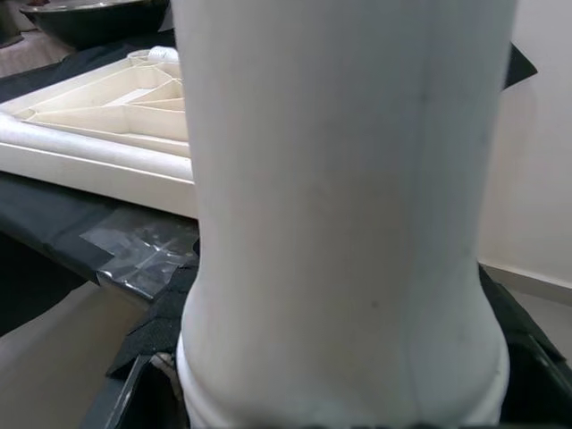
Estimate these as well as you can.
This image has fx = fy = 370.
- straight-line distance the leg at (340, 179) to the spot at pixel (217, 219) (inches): 0.9
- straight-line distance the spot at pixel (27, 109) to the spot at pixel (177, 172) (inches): 10.8
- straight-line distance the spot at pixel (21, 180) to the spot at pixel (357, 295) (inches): 16.5
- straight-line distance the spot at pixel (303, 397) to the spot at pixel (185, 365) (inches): 0.8
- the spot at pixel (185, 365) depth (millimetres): 64
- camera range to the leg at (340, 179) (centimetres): 5.0
